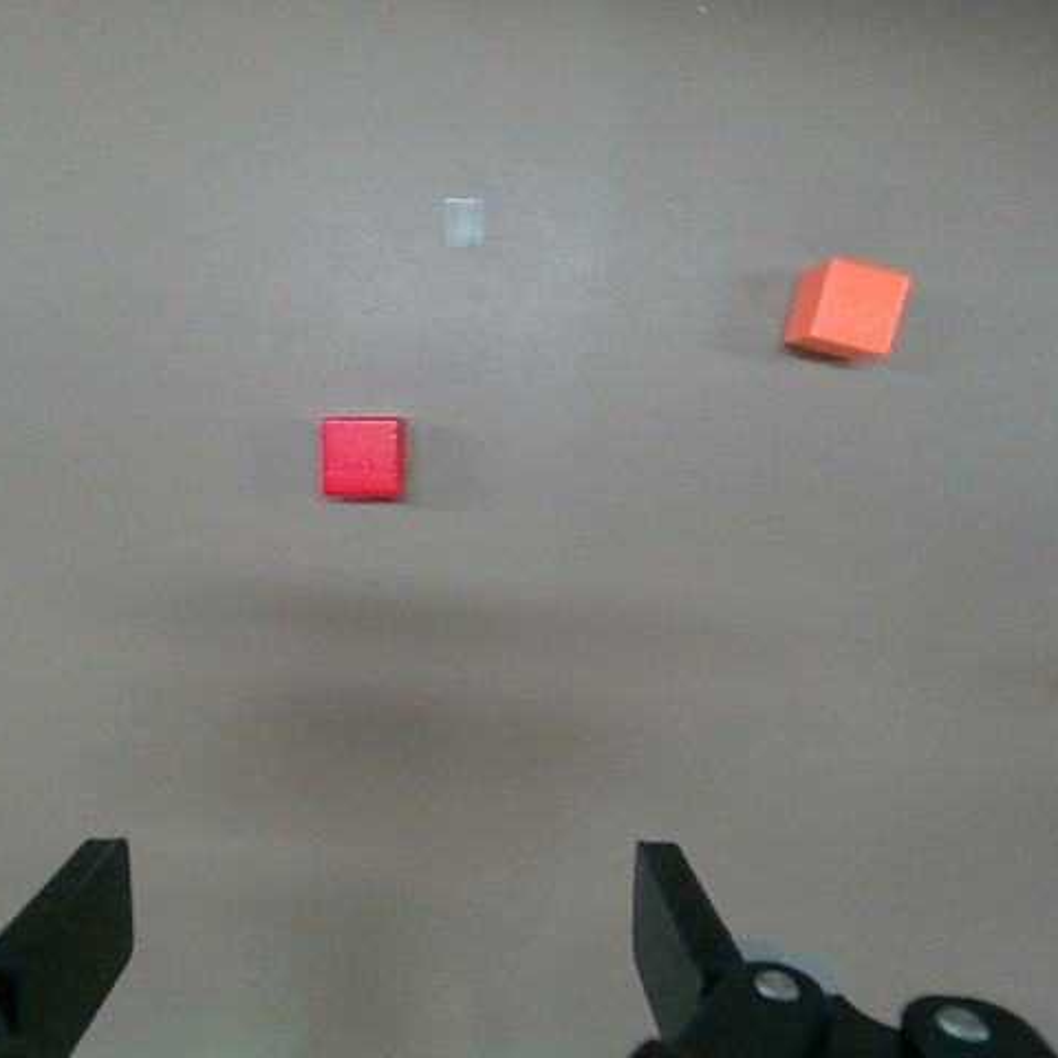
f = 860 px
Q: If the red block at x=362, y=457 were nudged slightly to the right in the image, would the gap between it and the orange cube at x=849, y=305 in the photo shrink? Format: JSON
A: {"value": "yes"}
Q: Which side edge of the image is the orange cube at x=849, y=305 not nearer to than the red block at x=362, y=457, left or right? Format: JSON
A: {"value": "left"}
